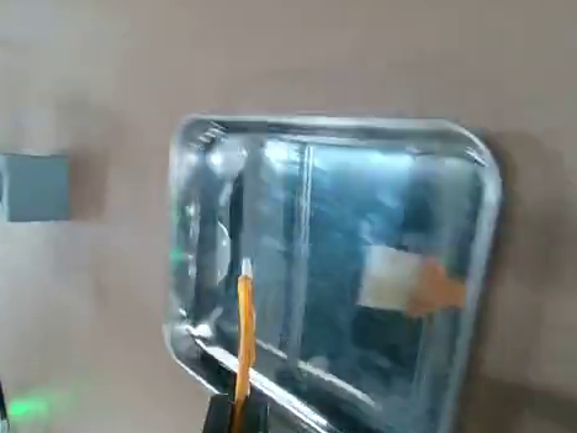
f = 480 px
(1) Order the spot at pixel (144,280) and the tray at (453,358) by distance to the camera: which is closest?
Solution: tray at (453,358)
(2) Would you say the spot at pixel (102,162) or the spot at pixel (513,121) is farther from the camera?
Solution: spot at pixel (102,162)
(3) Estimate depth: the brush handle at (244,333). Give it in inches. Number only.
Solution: 8
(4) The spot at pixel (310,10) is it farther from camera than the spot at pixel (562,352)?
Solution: Yes.
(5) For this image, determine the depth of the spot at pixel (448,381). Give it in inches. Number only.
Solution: 9
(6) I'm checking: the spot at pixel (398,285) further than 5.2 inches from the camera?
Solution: Yes.
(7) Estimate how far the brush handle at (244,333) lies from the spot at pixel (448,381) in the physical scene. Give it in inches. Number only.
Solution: 4
